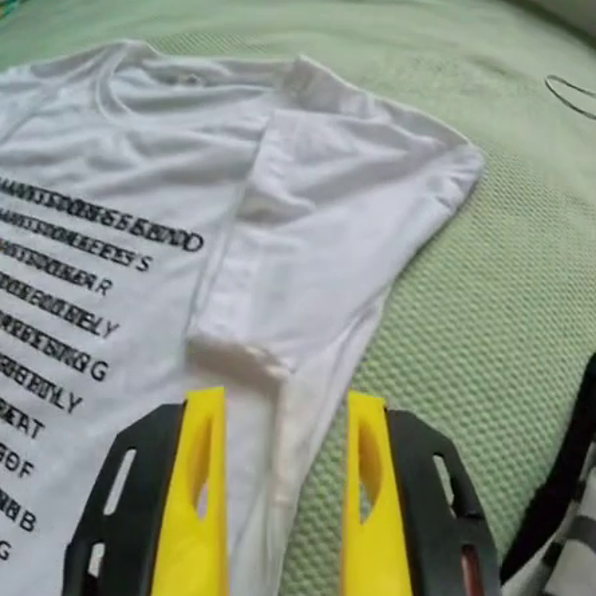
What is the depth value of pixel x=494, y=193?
Approximately 33.7 cm.
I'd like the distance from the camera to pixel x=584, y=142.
45.0 cm from the camera.
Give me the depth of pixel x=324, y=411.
Its depth is about 21.5 cm.
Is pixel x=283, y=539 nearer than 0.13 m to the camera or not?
No
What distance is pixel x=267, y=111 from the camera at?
Depth: 34.8 cm.
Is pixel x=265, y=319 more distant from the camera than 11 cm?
Yes
